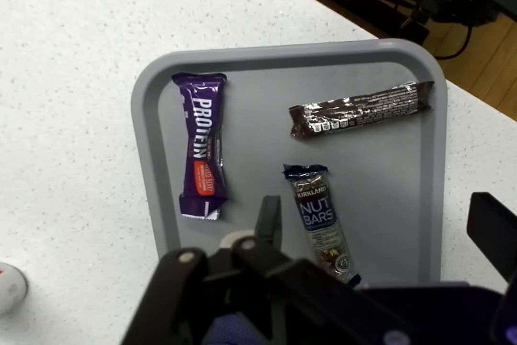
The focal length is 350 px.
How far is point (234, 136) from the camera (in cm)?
35.9
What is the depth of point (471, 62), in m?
1.185
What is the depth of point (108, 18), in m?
0.330
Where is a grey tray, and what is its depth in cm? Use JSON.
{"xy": [253, 125], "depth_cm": 35.6}
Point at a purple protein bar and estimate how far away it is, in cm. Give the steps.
Position in the image: (201, 144)
Opposite edges: (199, 74), (200, 218)
Apparent span = sqrt((200 - 199)^2 + (218 - 74)^2) = 144 px
True span ≈ 14.3 cm
Depth = focal length * true span / apparent span = 350 * 14.3 / 144 = 34.8 cm
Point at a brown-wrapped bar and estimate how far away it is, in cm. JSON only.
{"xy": [361, 109], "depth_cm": 32.6}
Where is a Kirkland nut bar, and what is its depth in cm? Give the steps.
Position in the image: (316, 211)
Opposite edges: (305, 230), (338, 217)
Apparent span = sqrt((338 - 305)^2 + (230 - 217)^2) = 35 px
True span ≈ 3.7 cm
Depth = focal length * true span / apparent span = 350 * 3.7 / 35 = 37.0 cm
